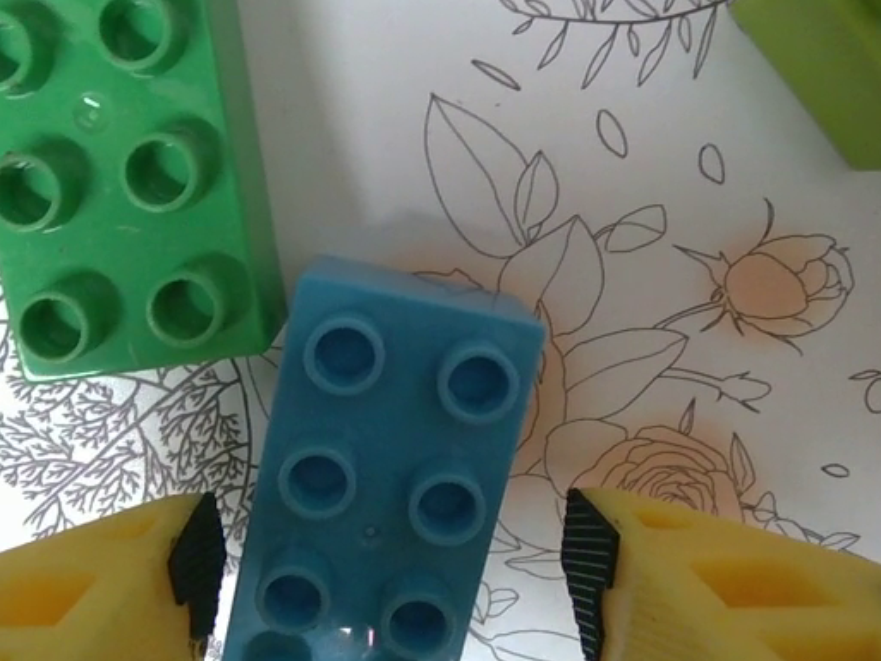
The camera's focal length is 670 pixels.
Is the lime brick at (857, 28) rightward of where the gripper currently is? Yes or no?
Yes
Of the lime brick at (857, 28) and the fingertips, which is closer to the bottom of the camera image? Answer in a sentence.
The fingertips are closer to the bottom edge than the lime brick at (857, 28).
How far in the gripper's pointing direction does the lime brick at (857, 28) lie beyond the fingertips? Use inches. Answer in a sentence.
For the fingertips to be even with the lime brick at (857, 28), the arm must advance 0.5 inches.
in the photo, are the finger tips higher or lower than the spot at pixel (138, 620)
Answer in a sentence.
The finger tips are higher in the photo.
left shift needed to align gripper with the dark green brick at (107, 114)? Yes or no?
Yes
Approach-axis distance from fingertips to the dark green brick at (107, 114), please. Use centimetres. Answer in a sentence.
For the fingertips to be even with the dark green brick at (107, 114), the arm must advance 0.9 centimetres.
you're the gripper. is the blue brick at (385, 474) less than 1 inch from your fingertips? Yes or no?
Yes
